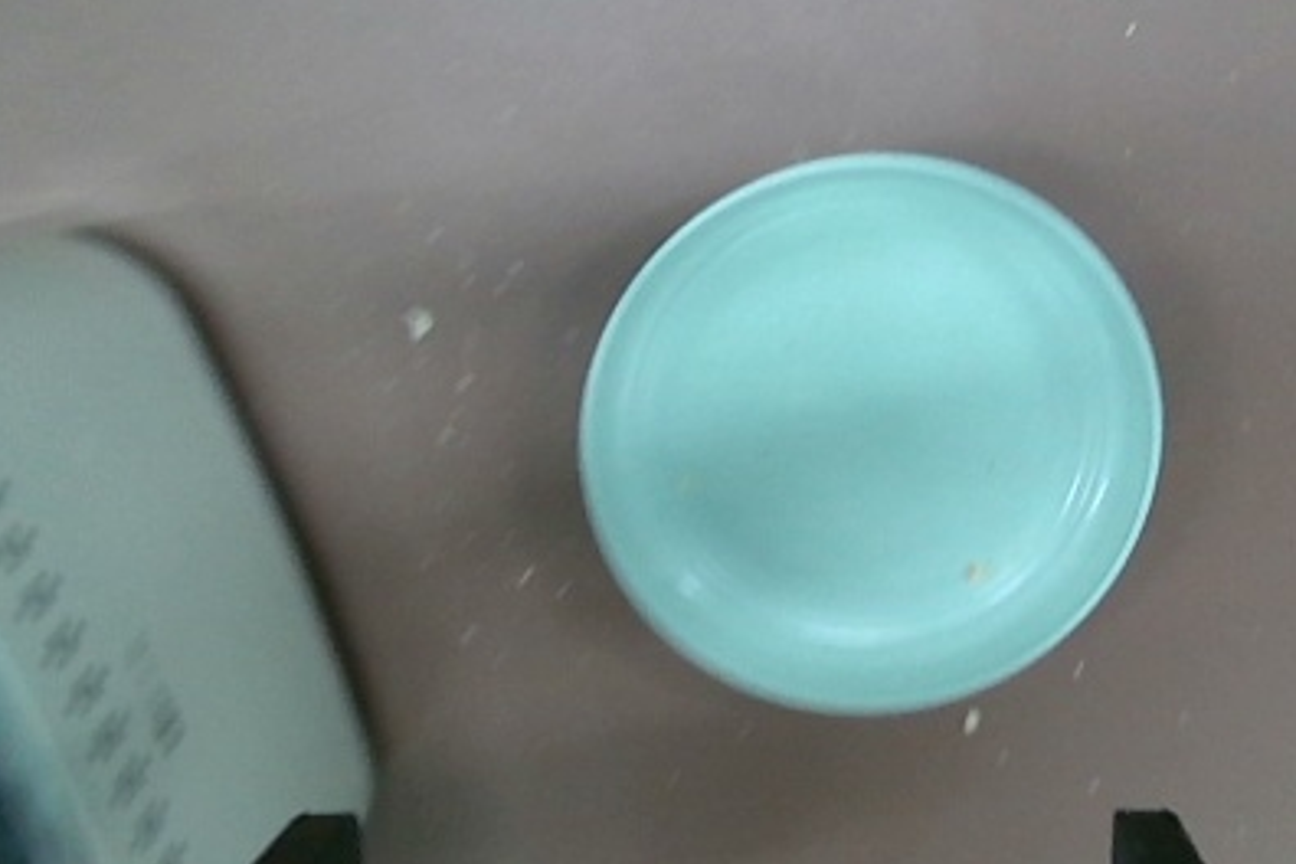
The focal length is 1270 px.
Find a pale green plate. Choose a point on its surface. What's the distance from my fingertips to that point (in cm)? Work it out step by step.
Where the fingertips would meet: pixel (742, 836), depth: about 16.4 cm
Pale green plate: pixel (875, 430), depth: about 45.2 cm
Forward = object depth - fingertip depth = 45.2 - 16.4 = 28.8 cm
Right of the fingertips: about 2.9 cm
Down from the fingertips: about -3.6 cm
Straight-line distance = sqrt(forward^2 + right^2 + down^2) = sqrt(28.8^2 + 2.9^2 + (-3.6)^2) = 29.2 cm
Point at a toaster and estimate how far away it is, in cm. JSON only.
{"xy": [11, 607], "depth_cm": 29.2}
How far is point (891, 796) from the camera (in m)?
0.49
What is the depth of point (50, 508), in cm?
31.9
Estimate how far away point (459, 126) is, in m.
0.42
